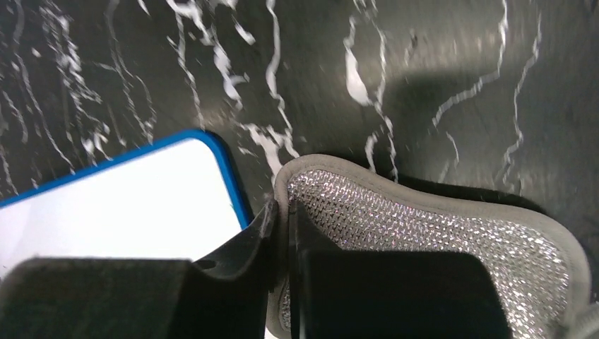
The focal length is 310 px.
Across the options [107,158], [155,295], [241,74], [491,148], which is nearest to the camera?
[155,295]

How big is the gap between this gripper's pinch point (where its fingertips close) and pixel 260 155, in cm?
4.1

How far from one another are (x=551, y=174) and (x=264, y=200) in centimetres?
14.0

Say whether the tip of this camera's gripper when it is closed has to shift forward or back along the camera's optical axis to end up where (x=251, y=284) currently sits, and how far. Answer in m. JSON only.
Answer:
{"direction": "back", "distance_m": 0.074}

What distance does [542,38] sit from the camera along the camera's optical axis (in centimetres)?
12.1

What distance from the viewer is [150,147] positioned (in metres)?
0.200

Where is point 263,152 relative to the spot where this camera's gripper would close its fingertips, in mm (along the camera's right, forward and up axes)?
(-13, 25, 29)

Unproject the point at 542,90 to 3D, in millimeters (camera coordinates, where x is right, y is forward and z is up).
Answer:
(100, 125, 34)

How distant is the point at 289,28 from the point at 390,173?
8.8 centimetres

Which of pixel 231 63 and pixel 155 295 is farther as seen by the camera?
pixel 231 63

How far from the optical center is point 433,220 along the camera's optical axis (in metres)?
0.138

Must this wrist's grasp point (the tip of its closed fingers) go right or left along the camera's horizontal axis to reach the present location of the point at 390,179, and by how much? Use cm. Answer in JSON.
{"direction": "right", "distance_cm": 5.4}

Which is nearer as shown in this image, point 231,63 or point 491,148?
point 491,148

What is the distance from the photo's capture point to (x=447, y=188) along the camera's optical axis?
5.78 inches

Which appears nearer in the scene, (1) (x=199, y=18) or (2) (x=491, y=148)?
(2) (x=491, y=148)

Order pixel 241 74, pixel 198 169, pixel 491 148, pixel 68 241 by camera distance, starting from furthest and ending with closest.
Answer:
pixel 68 241
pixel 198 169
pixel 241 74
pixel 491 148

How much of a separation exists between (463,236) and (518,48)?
0.082m

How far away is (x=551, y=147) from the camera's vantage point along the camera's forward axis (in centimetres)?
12.9

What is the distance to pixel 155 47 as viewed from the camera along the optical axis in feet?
0.594

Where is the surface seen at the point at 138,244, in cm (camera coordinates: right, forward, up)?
(-11.9, 22.5, -5.3)

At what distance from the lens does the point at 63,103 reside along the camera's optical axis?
217 mm

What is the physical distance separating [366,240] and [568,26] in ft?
0.387

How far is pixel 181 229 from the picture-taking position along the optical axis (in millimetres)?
209

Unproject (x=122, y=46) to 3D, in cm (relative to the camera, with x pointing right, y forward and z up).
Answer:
(-11.0, 18.8, 7.8)

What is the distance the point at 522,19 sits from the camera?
0.400 ft

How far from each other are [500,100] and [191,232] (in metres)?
0.190
